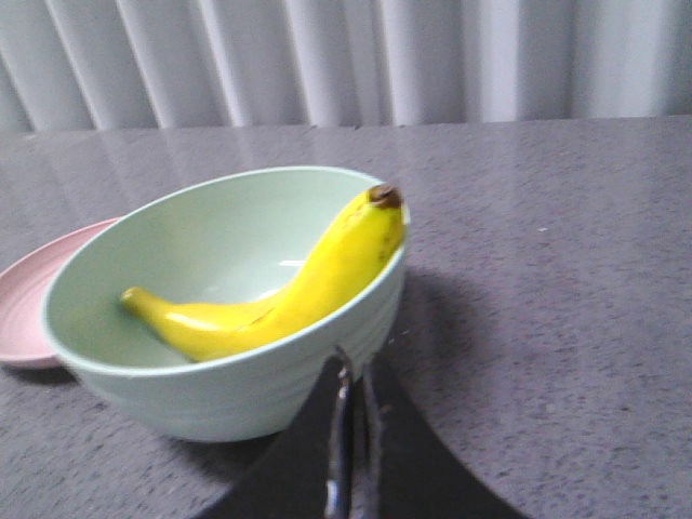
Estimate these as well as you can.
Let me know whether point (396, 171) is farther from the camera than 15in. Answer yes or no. yes
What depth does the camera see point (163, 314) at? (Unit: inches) ~12.8in
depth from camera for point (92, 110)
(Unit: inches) ~36.9in
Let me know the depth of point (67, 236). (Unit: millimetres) ~509mm
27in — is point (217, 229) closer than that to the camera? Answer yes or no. yes
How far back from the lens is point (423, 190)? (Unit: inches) ~20.6in
